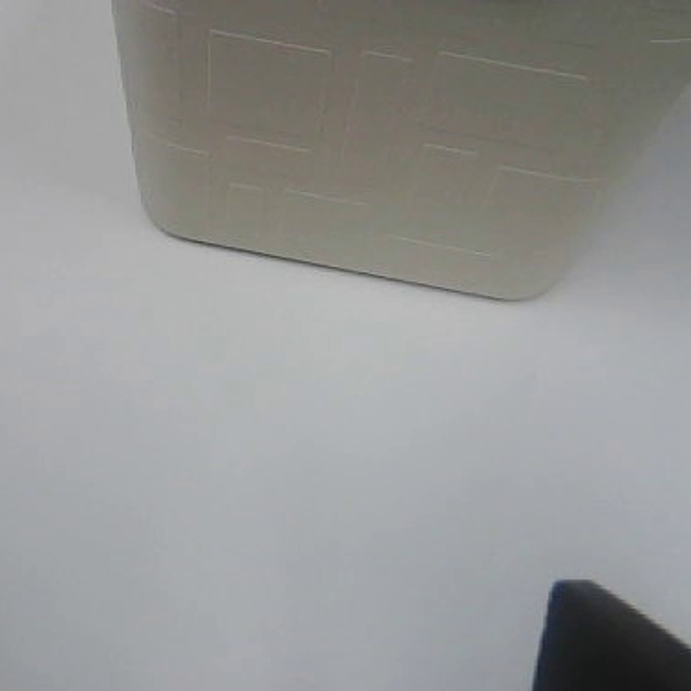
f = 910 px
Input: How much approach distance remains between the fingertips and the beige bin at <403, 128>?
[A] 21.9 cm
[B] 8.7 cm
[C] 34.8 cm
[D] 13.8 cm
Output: [A] 21.9 cm
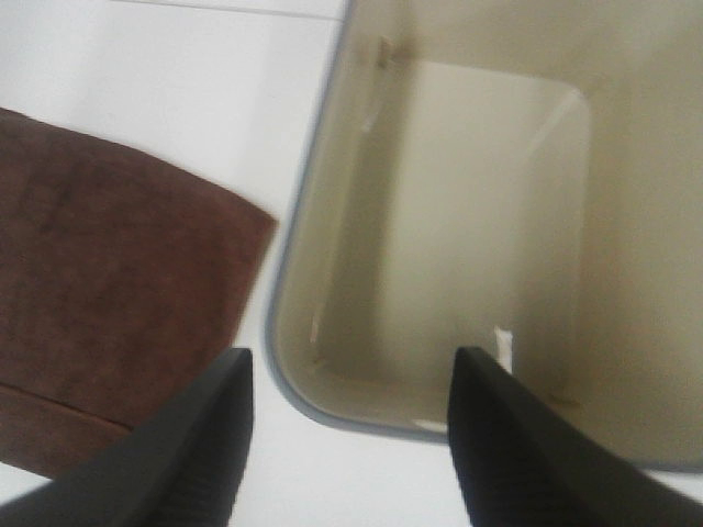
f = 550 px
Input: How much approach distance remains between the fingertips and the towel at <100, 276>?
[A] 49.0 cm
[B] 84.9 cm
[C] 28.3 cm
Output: [C] 28.3 cm
